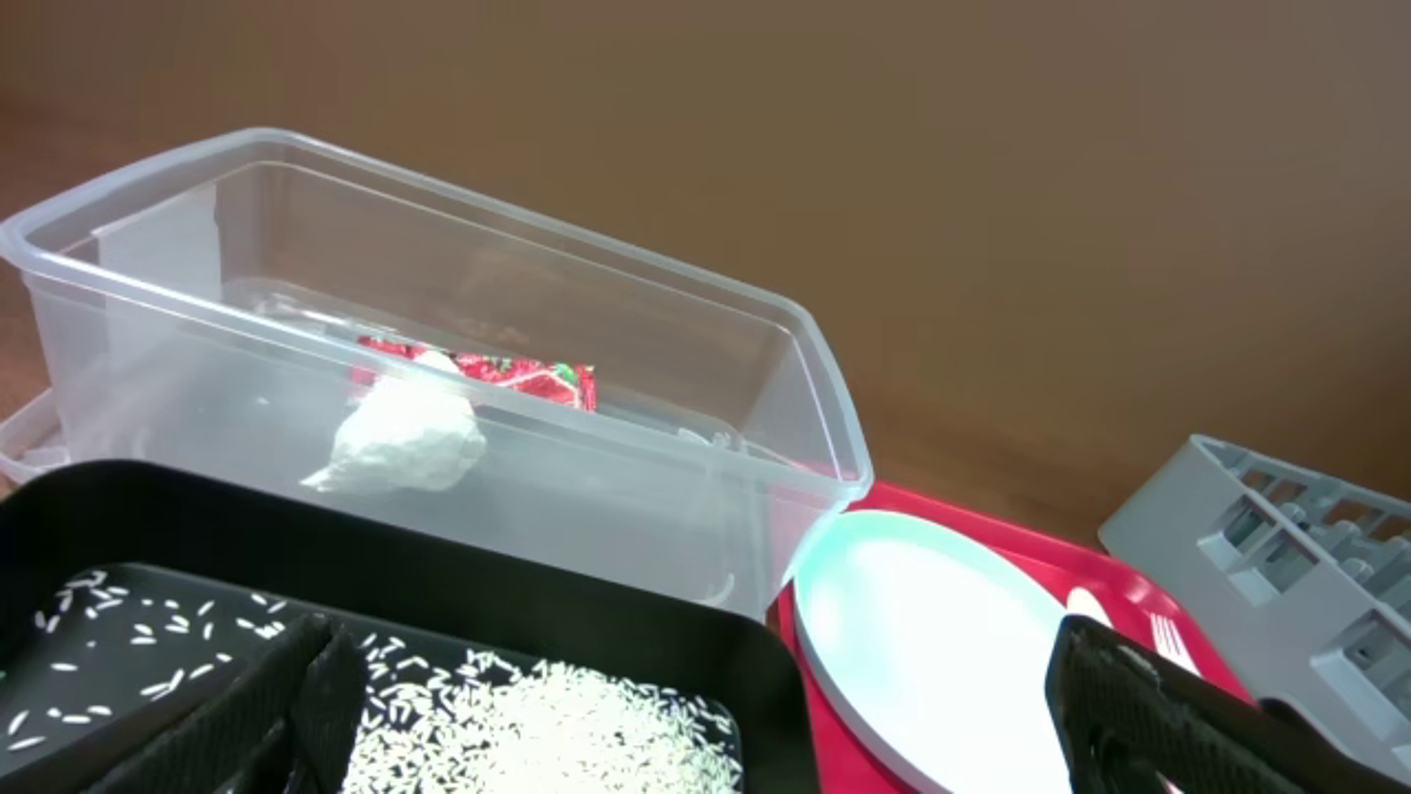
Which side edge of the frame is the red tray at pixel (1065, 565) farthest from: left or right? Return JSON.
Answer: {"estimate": "left"}
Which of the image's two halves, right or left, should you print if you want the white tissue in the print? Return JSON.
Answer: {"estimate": "left"}
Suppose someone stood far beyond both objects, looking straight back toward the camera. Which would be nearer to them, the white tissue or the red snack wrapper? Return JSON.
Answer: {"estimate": "the red snack wrapper"}
